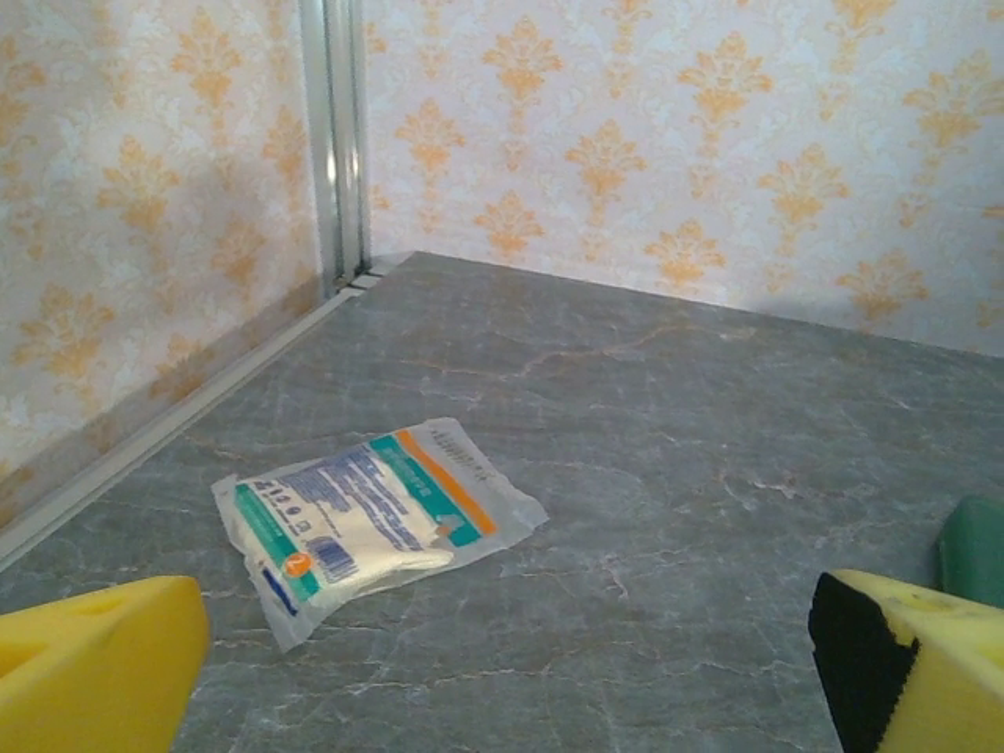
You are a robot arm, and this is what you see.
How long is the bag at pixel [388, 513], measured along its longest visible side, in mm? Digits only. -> 119
